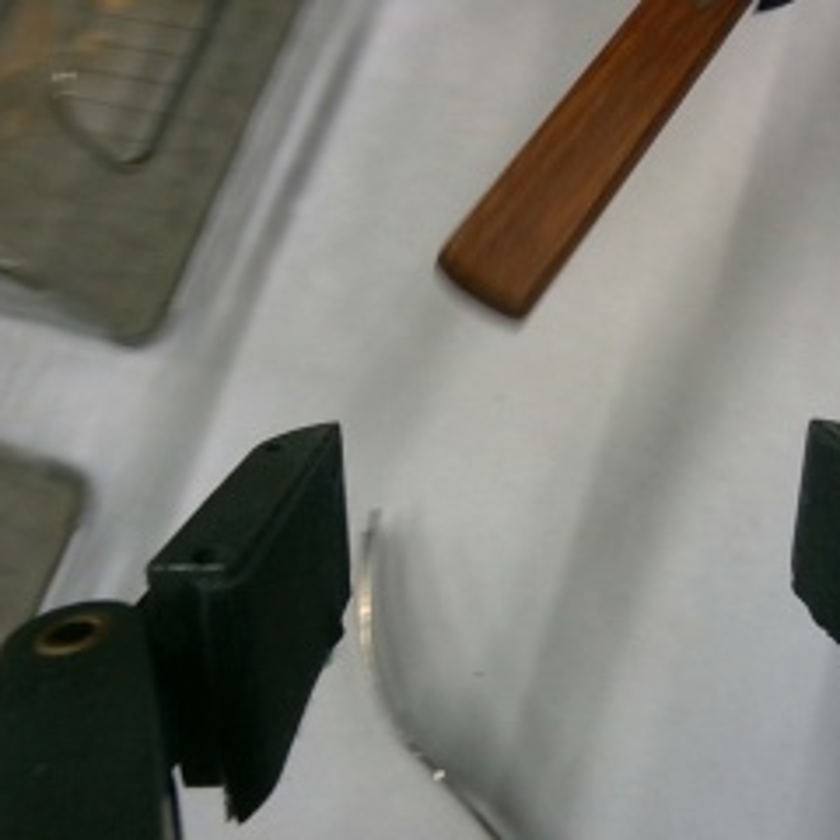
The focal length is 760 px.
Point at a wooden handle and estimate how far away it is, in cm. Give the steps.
Location: (523, 232)
Opposite edges: (557, 109), (632, 165)
Size in pixels = √((632 − 557)² + (165 − 109)²) = 94 px
Actual size ≈ 1.5 cm
Depth = focal length × actual size / size in pixels = 760 × 1.5 / 94 = 12.1 cm
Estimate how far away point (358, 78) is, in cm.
22.1
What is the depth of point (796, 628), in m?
0.16
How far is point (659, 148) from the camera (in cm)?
19.9
